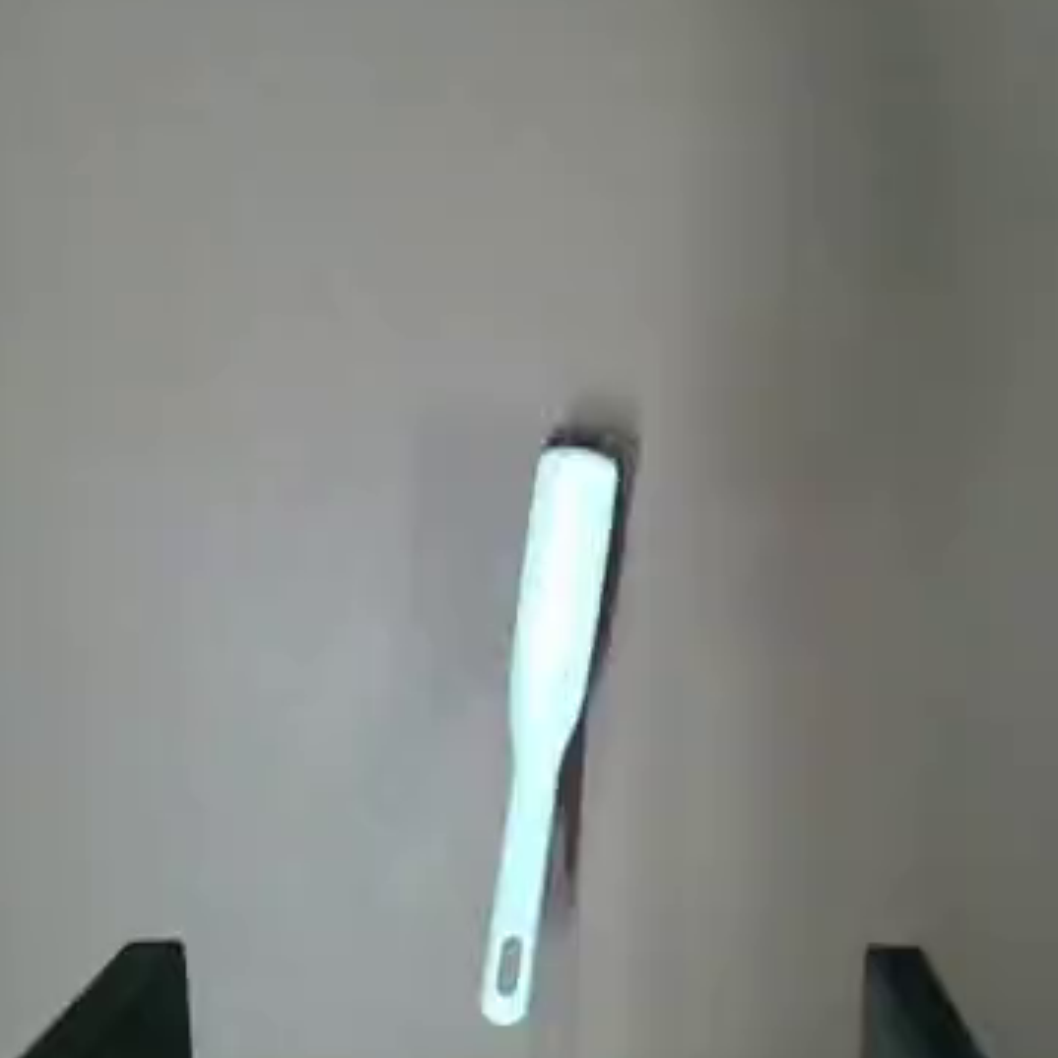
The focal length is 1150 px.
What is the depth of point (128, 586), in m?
0.606
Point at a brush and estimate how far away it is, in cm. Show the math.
Position in the image: (545, 707)
Edge pixels: (505, 1025), (583, 445)
Size in pixels = √((583 − 505)² + (1025 − 445)²) = 585 px
Physical size ≈ 27.8 cm
Depth = focal length × physical size / size in pixels = 1150 × 27.8 / 585 = 54.6 cm
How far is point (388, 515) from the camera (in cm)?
60.0
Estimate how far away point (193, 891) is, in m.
0.627
